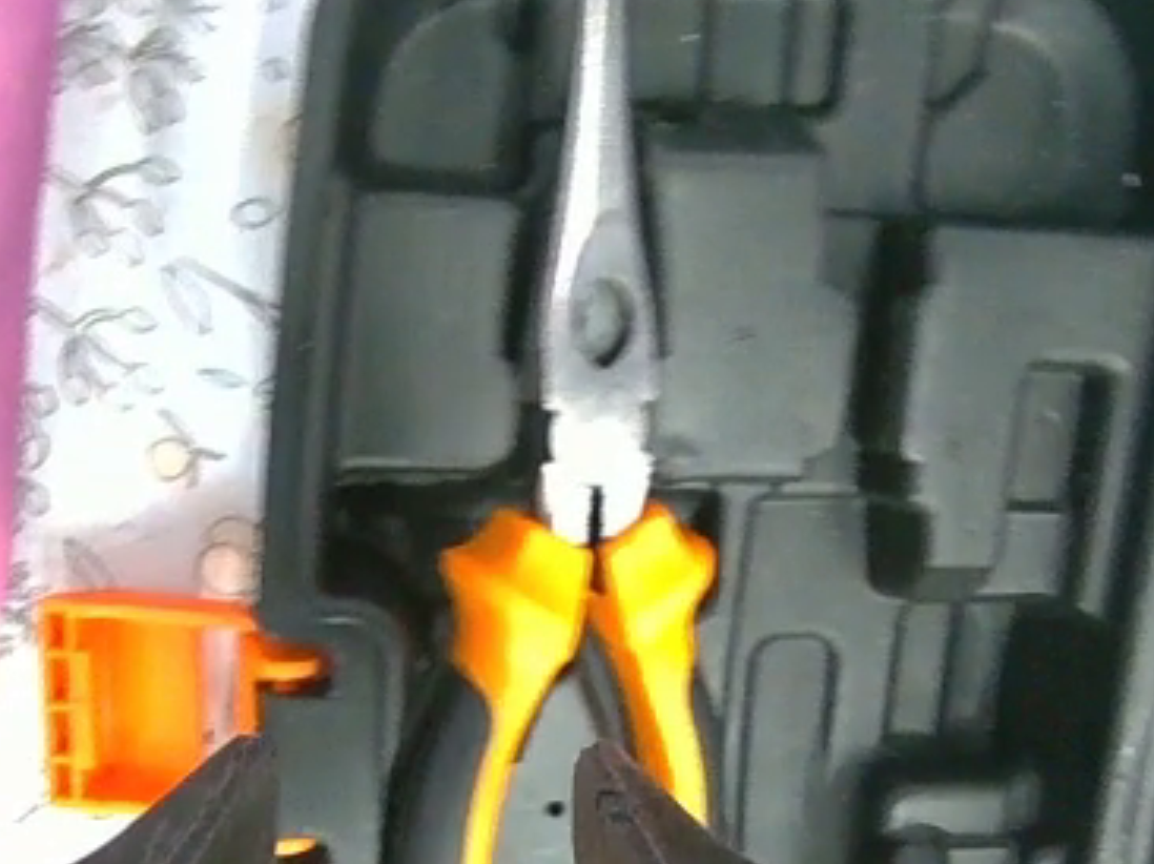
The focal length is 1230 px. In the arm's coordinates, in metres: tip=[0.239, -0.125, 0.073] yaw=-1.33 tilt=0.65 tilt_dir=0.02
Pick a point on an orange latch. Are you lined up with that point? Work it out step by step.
Orange latch: at (130, 660)
Going straight down, the gripper lands at: (385, 691)
Offset right in the image ≈ -0.039 m
Offset up in the image ≈ -0.002 m
Image right, in the arm's axes = (cos(yaw), sin(yaw)) = (cos(-1.33), sin(-1.33)) = (0.238, -0.971)
Image up, in the arm's axes = (-sin(yaw), cos(yaw)) = (0.971, 0.238)
Move = offset right × image right + offset up × image up = -0.039 × (0.238, -0.971) + (-0.002) × (0.971, 0.238) = (-0.011, 0.037) m
Target = tip + move = (0.239, -0.125) + (-0.011, 0.037) = (0.228, -0.088) m
Length of the move = √((-0.011)² + 0.037²) = 0.039 m
Lined up (within 0.02 m)? 0.039 ≥ 0.02, so no
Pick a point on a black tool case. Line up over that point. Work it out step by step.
Black tool case: at (1054, 282)
Going straight down, the gripper lands at: (385, 691)
Offset right in the image ≈ 0.104 m
Offset up in the image ≈ 0.059 m
Image right, in the arm's axes = (cos(yaw), sin(yaw)) = (cos(-1.33), sin(-1.33)) = (0.238, -0.971)
Image up, in the arm's axes = (-sin(yaw), cos(yaw)) = (0.971, 0.238)
Move = offset right × image right + offset up × image up = 0.104 × (0.238, -0.971) + 0.059 × (0.971, 0.238) = (0.082, -0.087) m
Target = tip + move = (0.239, -0.125) + (0.082, -0.087) = (0.321, -0.212) m
Length of the move = √(0.082² + (-0.087)²) = 0.120 m
Lined up before moving (within 0.02 m)? 0.120 ≥ 0.02, so no
